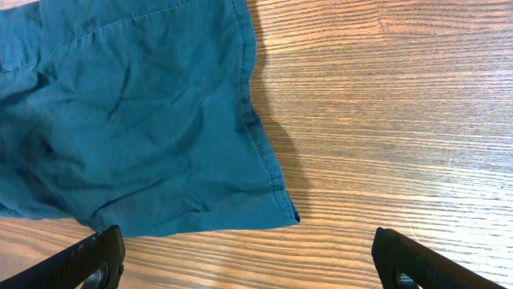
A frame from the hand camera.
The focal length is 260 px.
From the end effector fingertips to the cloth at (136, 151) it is 21.8 cm.
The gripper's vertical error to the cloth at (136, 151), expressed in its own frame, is 4.9 cm down.
